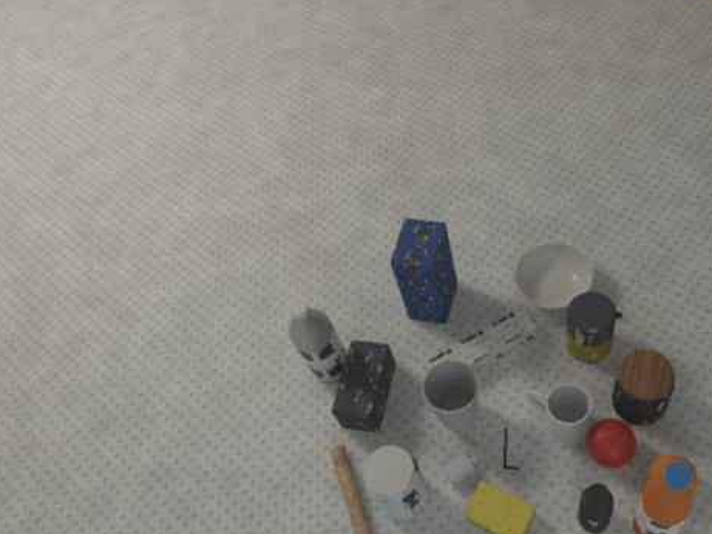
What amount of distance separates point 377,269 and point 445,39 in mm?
650

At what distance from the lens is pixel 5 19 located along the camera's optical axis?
2.090m

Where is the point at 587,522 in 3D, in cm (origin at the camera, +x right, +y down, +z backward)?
(31.7, 35.1, -91.6)

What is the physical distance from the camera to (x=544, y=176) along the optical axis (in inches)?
52.80

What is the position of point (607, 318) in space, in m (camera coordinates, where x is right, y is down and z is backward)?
(0.379, 0.078, -1.017)

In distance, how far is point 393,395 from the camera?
1.152 meters

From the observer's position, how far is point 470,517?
0.977 meters

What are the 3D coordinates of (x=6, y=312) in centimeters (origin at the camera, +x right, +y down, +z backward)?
(-67.7, 9.2, -145.7)

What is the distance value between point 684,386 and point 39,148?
149.0 cm

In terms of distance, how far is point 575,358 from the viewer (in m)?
1.105

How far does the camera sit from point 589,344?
1045 mm

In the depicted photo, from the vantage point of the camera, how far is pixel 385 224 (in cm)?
136.4

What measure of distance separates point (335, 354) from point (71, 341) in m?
0.553

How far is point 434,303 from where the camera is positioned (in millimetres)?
1153

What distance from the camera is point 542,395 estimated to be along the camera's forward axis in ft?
3.326
